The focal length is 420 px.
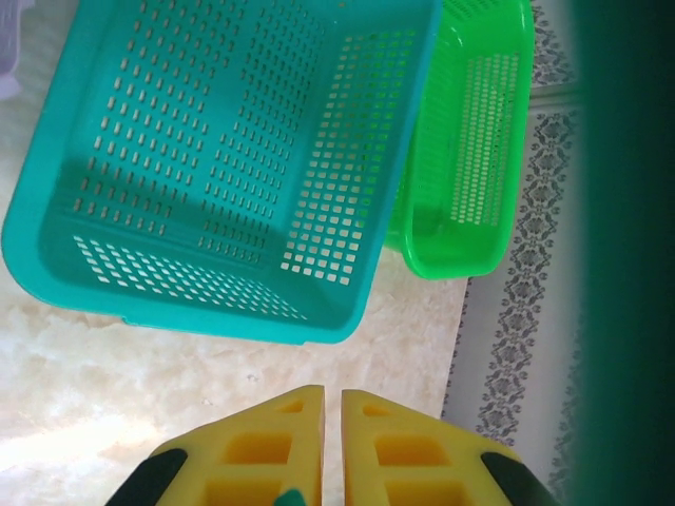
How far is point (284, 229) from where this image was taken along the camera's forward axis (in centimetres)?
41.2

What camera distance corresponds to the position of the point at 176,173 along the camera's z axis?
1.088 feet

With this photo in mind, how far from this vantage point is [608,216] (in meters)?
0.680

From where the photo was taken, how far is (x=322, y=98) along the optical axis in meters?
0.422

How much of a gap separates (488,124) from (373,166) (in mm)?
311

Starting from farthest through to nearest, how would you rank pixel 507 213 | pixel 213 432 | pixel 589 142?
pixel 589 142 → pixel 507 213 → pixel 213 432

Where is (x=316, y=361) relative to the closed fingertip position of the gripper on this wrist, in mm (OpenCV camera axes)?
(-17, 88, 393)

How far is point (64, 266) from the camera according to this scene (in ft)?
0.698

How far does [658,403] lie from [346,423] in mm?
733

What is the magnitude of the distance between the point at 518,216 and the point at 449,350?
28.5cm

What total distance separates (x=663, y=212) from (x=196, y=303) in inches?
27.93

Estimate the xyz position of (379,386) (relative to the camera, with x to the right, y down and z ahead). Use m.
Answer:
(0.069, 0.184, 0.589)

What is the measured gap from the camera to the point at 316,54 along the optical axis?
419 mm

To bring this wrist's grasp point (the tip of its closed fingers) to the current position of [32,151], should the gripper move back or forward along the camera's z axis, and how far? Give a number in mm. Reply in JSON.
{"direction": "forward", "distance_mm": 87}

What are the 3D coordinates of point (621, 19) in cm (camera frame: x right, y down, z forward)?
(39.3, -32.0, 55.4)

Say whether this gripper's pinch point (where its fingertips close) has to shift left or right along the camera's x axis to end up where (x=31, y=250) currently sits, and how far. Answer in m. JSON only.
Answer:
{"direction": "left", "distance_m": 0.136}

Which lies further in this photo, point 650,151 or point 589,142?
point 589,142

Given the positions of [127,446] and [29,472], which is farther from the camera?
[127,446]

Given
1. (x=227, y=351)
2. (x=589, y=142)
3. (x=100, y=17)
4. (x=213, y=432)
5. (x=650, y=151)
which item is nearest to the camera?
(x=213, y=432)

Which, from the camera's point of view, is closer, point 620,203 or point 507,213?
point 507,213

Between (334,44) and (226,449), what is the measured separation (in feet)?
1.439

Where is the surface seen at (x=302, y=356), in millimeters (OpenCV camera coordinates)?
(-32, 113, 468)

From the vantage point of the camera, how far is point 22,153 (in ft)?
0.860

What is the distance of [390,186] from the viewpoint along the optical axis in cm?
36.8

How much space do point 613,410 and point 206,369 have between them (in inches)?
24.48

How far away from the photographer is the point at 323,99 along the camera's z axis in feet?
1.384

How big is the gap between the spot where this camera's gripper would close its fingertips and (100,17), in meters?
0.206
